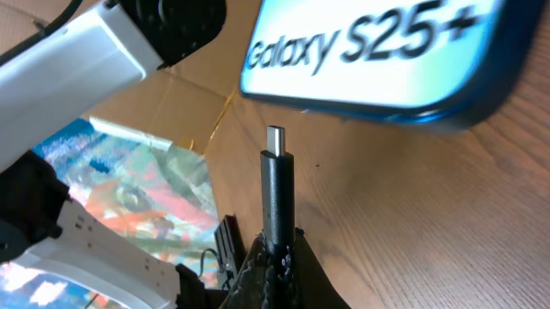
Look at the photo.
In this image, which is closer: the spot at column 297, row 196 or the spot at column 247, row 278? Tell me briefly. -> I'd say the spot at column 247, row 278.
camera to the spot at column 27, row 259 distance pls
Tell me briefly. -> It's about 10.5 inches away.
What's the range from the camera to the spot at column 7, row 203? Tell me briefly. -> Roughly 10.1 inches from the viewpoint.
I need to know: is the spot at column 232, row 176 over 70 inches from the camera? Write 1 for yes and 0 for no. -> 0
